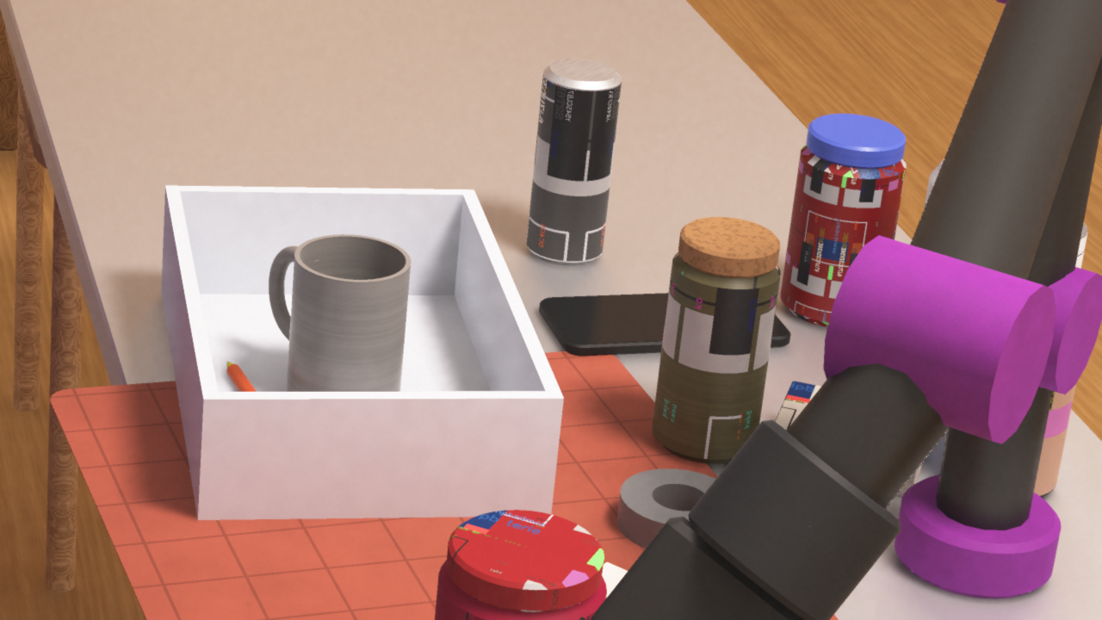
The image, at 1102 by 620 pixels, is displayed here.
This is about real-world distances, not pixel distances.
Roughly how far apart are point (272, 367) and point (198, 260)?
0.12 m

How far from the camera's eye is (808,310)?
1.85m

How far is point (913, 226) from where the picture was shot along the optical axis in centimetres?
373.3

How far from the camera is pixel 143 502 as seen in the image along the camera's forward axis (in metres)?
1.56

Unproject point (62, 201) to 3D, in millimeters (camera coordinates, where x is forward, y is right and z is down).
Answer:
(1967, -344, -77)

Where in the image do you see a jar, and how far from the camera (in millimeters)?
(716, 338), 1624 millimeters

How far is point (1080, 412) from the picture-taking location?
128.21 inches

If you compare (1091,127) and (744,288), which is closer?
(1091,127)

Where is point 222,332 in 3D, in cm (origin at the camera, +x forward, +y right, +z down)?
(175.7, -20.7, 1.4)

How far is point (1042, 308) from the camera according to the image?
3.777ft

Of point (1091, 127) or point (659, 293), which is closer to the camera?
point (1091, 127)

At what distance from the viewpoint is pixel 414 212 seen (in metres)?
1.81

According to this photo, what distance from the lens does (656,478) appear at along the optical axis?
63.00 inches

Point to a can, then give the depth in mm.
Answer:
[573, 161], 1877 mm

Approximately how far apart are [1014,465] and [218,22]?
3.226 ft

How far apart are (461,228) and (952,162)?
2.038ft

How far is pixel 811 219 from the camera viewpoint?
6.015ft

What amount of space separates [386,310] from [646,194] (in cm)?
44.5

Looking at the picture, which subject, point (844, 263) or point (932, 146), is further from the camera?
point (932, 146)
